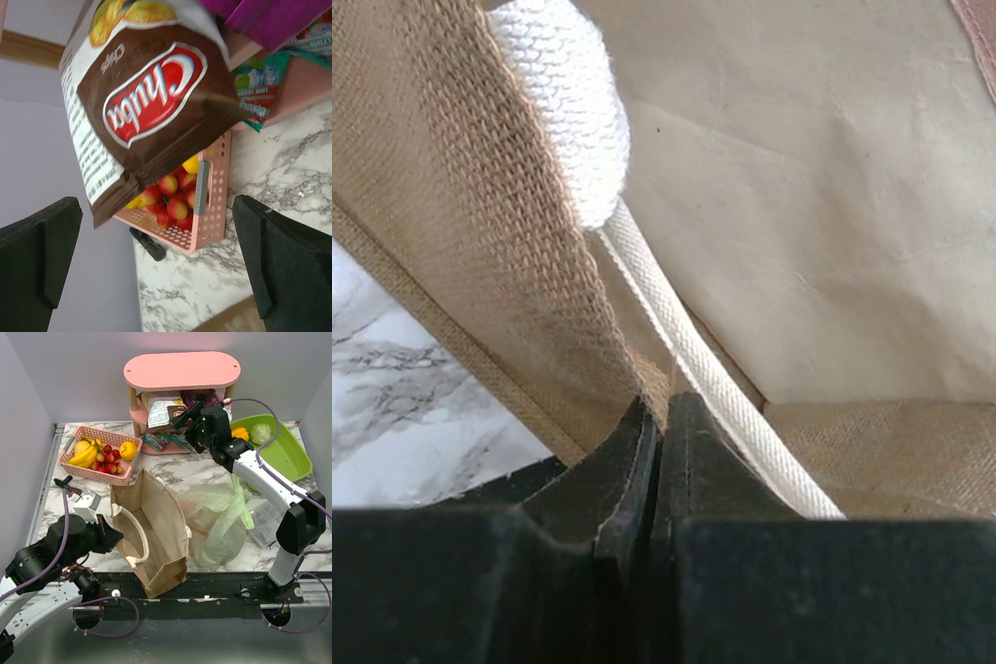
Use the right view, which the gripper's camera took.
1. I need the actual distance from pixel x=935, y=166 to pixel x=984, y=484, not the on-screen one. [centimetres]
It comes to 13.2 cm.
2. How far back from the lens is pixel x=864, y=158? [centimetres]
Somewhere near 26.8 cm.
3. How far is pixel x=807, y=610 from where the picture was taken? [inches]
It's 1.2 in away.
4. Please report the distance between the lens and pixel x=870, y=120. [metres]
Somewhere near 0.259 m.
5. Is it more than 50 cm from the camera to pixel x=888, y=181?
Nope
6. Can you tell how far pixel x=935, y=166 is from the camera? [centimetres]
Around 24.8 cm.
